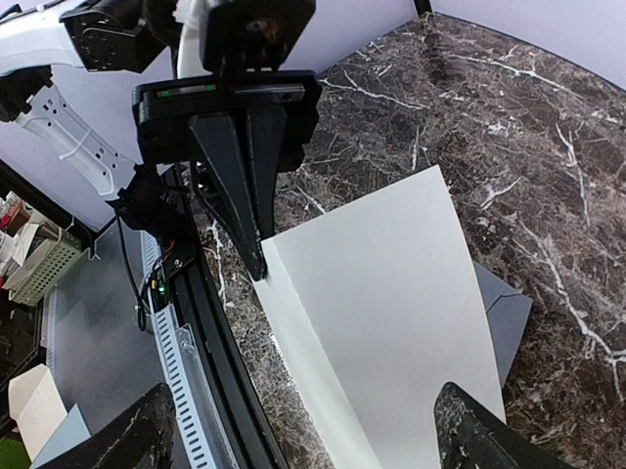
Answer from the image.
<question>Which is farther away in this picture, the point at <590, 281> or the point at <450, 375>?</question>
<answer>point at <590, 281></answer>
<question>How much distance separates the camera from the point at <145, 209>, in metres? Just the number.</question>
<answer>0.476</answer>
<question>I'm trying to tell which is farther from the camera, the point at <52, 385> or the point at <450, 223>.</question>
<answer>point at <52, 385></answer>
<question>Check whether the distance from the camera to the point at <468, 209> is below 0.1 m.</question>
<answer>Nope</answer>
<question>What depth would a depth sensor at the camera report for the point at <508, 158>, in metres? Just the number.</question>
<answer>0.374</answer>
<question>The point at <468, 209> and the point at <52, 385>: distance, in metres? Just the number.</question>
<answer>0.768</answer>
